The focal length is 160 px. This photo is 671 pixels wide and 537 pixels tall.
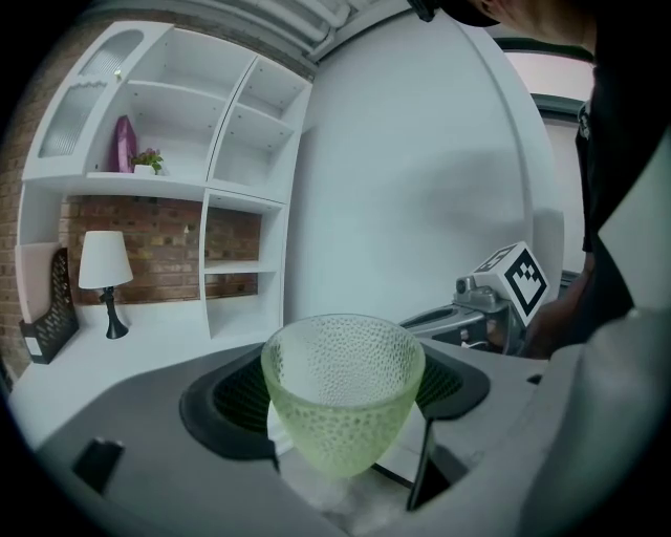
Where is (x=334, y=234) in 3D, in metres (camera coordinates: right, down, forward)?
(-0.010, -0.139, 0.673)

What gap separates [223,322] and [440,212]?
0.871 meters

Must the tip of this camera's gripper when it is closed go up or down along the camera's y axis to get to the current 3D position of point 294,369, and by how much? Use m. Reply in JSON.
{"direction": "down", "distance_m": 0.024}

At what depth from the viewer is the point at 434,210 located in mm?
413

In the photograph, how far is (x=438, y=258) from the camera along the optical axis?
0.414 metres

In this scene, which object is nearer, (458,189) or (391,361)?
(391,361)

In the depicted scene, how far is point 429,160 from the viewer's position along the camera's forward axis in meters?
0.405

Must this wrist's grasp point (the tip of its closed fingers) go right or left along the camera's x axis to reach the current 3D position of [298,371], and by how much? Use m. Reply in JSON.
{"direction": "left", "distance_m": 0.038}

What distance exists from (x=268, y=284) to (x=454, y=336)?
25.93 inches

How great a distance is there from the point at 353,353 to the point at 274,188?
72.0 cm

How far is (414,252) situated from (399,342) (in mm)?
425

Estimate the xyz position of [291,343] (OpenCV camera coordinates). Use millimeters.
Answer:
(-32, 55, 105)

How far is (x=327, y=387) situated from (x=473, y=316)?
15.3cm

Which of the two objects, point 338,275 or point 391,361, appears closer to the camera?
point 391,361

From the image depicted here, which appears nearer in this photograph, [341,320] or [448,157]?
[341,320]

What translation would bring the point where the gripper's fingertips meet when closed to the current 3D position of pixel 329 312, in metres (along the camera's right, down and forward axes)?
(-0.043, 0.155, 0.597)

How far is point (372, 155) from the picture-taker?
1.756ft

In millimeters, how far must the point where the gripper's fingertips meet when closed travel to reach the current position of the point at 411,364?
47

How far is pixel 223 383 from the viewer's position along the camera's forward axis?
54 millimetres

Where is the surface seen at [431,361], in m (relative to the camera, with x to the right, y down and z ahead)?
(0.053, 0.054, 0.074)

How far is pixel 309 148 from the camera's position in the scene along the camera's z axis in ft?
2.557

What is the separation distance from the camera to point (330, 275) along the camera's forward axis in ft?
2.281

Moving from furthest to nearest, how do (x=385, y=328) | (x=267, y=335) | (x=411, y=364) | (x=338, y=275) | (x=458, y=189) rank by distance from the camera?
(x=338, y=275)
(x=267, y=335)
(x=458, y=189)
(x=385, y=328)
(x=411, y=364)

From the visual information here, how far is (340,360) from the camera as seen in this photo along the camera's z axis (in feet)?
0.367

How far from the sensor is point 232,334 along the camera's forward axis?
1.610 ft

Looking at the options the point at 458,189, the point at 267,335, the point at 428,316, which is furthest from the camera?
the point at 267,335

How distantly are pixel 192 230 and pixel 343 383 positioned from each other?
2.728ft
